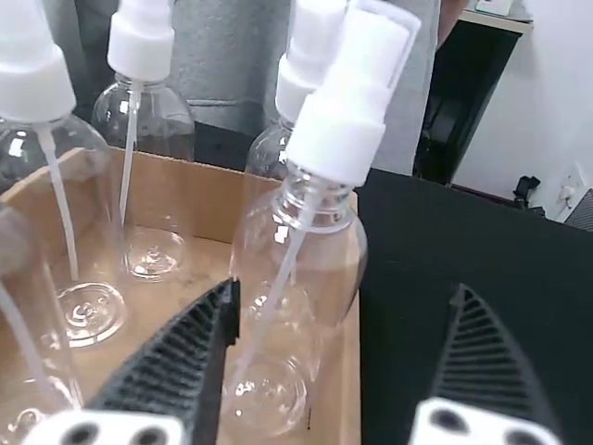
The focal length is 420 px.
**Question:** What's the z-distance of the surface at (510,370) from the camera in cm? Answer in a sentence.
**Answer:** The surface at (510,370) sits 8.6 cm from the camera.

**Question:** What's the z-distance of the surface at (80,84) from the camera in cm? Answer in a sentence.
**Answer:** The surface at (80,84) sits 35.0 cm from the camera.

**Question:** What's the z-distance of the surface at (429,321) from the camera in cm? Answer in a sentence.
**Answer:** The surface at (429,321) sits 22.2 cm from the camera.

**Question:** What's the z-distance of the surface at (147,324) from the camera in cm? Answer in a sentence.
**Answer:** The surface at (147,324) sits 19.5 cm from the camera.

**Question:** What's the z-distance of the surface at (234,427) from the camera in cm? Answer in a sentence.
**Answer:** The surface at (234,427) sits 16.6 cm from the camera.

**Question:** What's the z-distance of the surface at (57,387) from the camera in cm? Answer in a sentence.
**Answer:** The surface at (57,387) sits 16.8 cm from the camera.

**Question:** Estimate the distance that separates the surface at (510,370) and the surface at (429,321). (in cm) Answer in a sentence.
**Answer:** distance from the surface at (510,370) to the surface at (429,321) is roughly 14.1 cm

**Question:** How far is the surface at (391,395) from where the picture was taken in cm? Answer in a sentence.
**Answer:** The scene depth at the surface at (391,395) is 18.8 cm.

